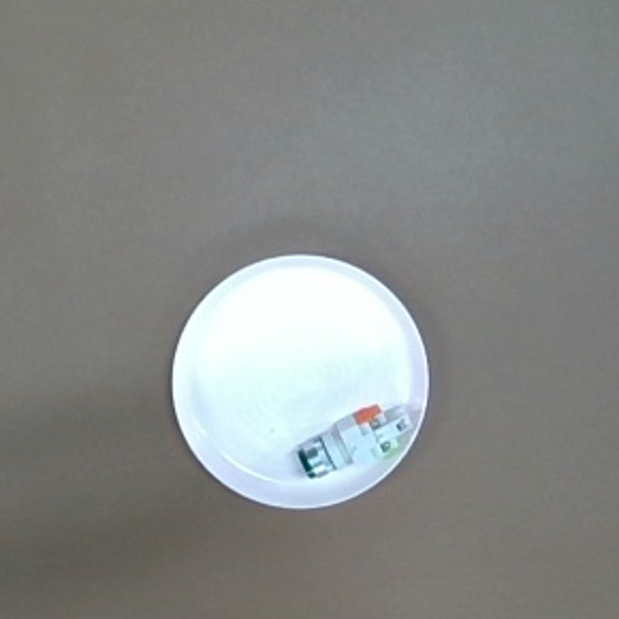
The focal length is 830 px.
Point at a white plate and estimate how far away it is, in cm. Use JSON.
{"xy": [257, 363], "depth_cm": 60.4}
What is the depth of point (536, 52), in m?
0.57
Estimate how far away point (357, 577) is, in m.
0.63
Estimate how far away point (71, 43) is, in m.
0.57
